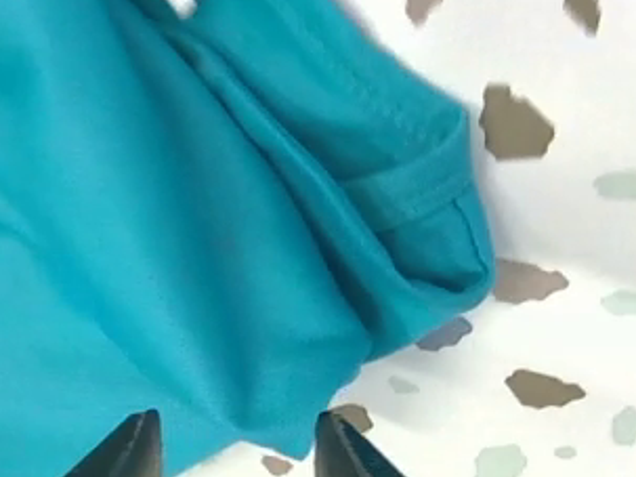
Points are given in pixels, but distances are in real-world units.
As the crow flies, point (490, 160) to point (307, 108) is 0.046 m.
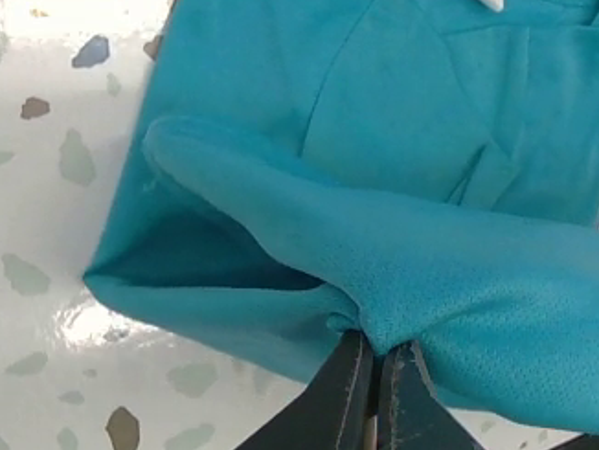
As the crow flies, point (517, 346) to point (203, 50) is 0.198 m.
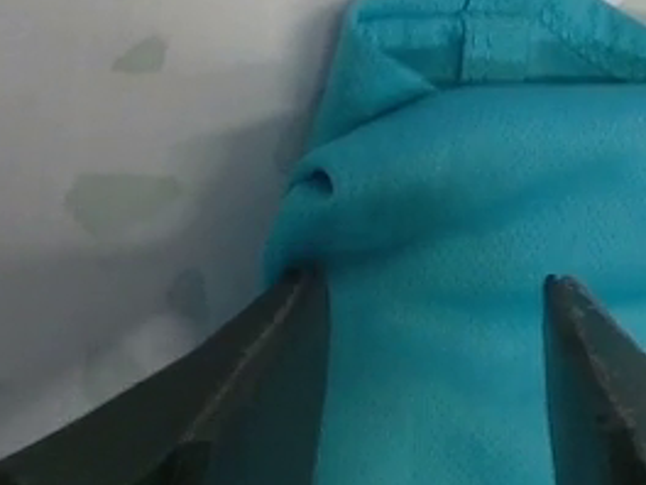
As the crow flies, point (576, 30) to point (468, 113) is 0.037 m.
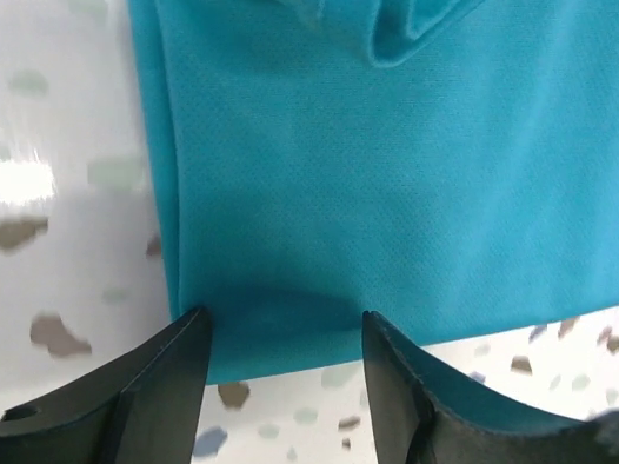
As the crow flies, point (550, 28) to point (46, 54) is 0.148 m.
